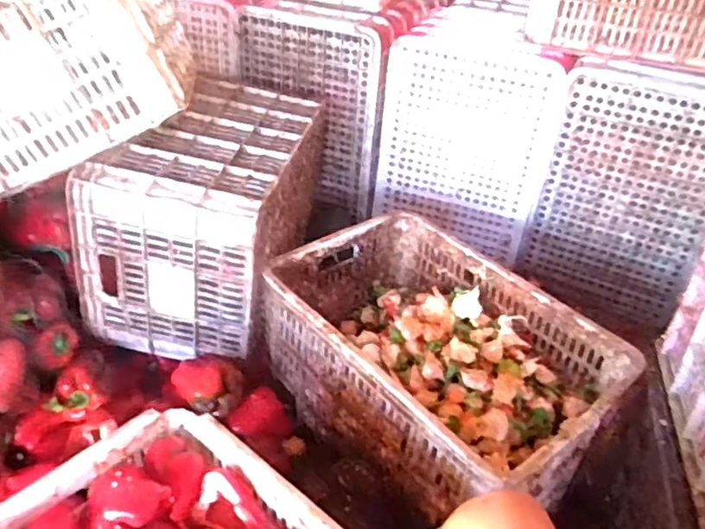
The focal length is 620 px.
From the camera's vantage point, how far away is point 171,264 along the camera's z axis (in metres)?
0.967

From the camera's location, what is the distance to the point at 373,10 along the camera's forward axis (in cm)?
133.2

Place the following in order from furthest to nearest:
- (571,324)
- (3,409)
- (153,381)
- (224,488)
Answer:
1. (153,381)
2. (571,324)
3. (3,409)
4. (224,488)

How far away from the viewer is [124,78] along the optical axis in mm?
874

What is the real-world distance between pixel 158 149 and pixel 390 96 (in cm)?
53.6

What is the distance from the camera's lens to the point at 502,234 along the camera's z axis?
142.0 centimetres

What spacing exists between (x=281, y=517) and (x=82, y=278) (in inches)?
21.61

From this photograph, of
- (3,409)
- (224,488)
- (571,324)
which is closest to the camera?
(224,488)

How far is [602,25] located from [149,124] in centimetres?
84.8

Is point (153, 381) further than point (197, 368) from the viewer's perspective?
Yes

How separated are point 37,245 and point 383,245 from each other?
62.2 centimetres

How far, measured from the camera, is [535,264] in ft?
4.715

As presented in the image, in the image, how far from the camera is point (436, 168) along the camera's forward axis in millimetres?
1377

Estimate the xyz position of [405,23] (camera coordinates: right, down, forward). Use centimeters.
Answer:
(11.9, -53.7, 138.5)

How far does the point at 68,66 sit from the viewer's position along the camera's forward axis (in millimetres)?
854

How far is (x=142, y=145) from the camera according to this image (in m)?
1.022

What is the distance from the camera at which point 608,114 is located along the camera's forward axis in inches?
46.25

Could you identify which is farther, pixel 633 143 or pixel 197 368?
pixel 633 143

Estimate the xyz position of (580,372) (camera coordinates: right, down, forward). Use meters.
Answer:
(0.368, 0.174, 1.005)

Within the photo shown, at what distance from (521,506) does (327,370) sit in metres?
0.479

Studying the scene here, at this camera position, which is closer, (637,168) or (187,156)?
(187,156)

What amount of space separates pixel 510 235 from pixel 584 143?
27.5 cm

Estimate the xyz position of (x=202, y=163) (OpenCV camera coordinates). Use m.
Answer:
(-0.242, -0.163, 1.003)
